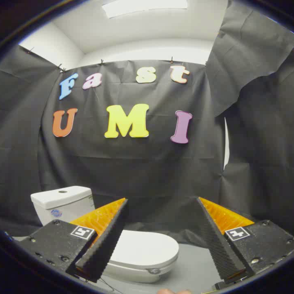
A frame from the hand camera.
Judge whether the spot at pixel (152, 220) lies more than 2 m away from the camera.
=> no
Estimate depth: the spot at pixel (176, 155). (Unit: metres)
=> around 1.050 m
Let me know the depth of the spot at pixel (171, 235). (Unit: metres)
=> around 0.993 m
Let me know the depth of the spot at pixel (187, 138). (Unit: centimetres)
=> around 103.2 cm
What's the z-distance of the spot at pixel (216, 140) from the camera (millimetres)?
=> around 919 mm
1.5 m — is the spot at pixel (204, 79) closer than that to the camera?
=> yes
